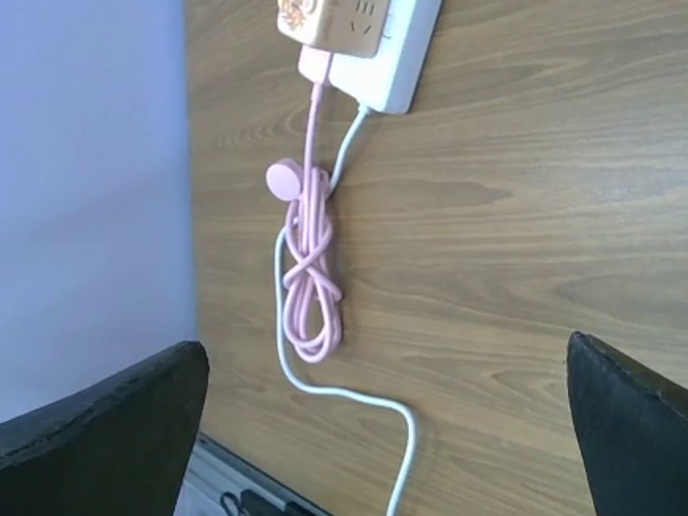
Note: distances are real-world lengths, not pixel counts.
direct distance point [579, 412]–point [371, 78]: 39 cm
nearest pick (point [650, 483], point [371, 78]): point [650, 483]
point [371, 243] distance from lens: 54 cm
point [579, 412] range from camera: 13 cm
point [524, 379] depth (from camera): 41 cm
